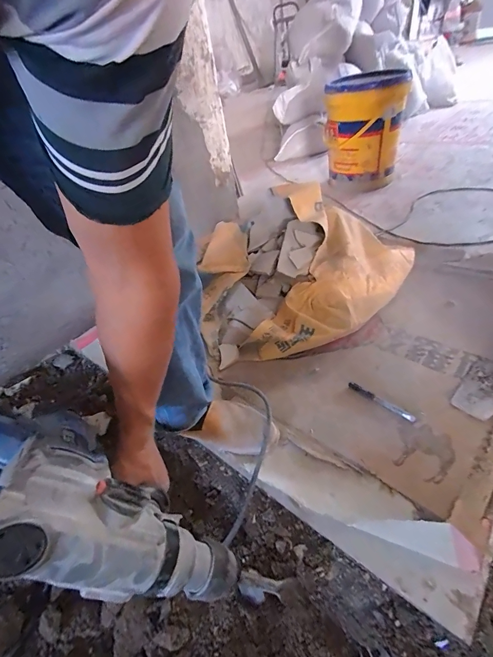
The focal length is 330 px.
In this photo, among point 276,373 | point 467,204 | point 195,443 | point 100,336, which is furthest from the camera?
point 467,204

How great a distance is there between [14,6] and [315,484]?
0.570m

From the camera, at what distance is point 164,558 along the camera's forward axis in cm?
32.1

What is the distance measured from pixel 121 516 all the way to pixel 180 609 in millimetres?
244

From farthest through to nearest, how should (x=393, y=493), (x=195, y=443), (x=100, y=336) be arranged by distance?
(x=195, y=443)
(x=393, y=493)
(x=100, y=336)

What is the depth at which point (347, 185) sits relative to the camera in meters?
1.444

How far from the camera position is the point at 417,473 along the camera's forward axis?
1.655ft

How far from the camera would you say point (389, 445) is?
54.7cm

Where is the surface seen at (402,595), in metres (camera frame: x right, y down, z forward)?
(0.194, 0.331, 0.406)

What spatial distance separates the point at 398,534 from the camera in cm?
42.6

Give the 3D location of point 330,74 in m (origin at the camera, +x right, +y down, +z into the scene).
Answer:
(0.489, -1.471, 1.901)

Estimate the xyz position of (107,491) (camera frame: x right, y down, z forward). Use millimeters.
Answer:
(-129, 151, 304)

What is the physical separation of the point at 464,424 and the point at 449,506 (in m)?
0.155

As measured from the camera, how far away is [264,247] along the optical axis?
3.035 feet

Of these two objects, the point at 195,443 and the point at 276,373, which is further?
the point at 276,373

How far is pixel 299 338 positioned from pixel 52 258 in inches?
24.28

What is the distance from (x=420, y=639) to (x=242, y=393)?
426 millimetres

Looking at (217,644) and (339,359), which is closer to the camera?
(217,644)

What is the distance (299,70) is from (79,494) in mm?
2309

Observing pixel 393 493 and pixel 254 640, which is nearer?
pixel 254 640

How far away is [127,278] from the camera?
29.0cm

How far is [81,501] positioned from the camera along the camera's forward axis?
299 mm

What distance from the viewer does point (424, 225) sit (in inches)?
47.85
